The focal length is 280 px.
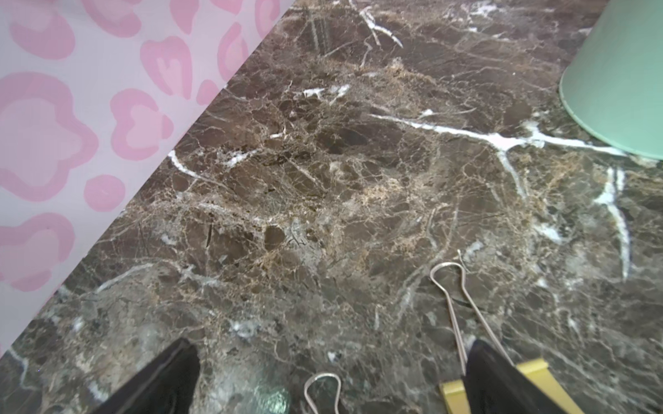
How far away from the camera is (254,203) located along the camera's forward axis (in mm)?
212

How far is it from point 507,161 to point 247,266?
0.635 ft

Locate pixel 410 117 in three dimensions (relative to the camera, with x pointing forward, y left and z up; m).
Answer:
(0.228, -0.065, 0.069)

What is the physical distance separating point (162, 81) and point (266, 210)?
0.183 meters

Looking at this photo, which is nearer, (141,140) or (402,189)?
(402,189)

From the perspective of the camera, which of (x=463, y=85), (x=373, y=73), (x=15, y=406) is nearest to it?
(x=15, y=406)

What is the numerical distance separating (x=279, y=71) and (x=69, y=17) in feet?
0.536

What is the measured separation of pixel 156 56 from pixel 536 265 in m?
0.347

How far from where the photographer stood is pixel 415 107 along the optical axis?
23.2 cm

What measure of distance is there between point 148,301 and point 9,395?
0.302 feet

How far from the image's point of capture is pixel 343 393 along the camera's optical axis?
0.150 metres

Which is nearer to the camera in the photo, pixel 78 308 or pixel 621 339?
pixel 621 339

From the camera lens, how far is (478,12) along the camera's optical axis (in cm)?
27.8

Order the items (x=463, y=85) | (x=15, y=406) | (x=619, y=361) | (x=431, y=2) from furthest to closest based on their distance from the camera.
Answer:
(x=431, y=2) → (x=463, y=85) → (x=15, y=406) → (x=619, y=361)

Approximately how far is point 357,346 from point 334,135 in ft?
0.488

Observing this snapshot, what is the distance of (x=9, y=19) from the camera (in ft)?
0.580

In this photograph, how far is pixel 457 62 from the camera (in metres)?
0.250

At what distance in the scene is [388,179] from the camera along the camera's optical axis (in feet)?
0.672

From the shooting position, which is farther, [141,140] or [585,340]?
[141,140]

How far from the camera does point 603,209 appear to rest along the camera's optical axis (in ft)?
0.569

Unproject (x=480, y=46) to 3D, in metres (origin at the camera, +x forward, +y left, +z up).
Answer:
(0.255, -0.138, 0.140)

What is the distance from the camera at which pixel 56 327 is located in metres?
0.189

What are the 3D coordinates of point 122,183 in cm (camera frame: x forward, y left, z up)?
(26.9, 20.4, 2.2)
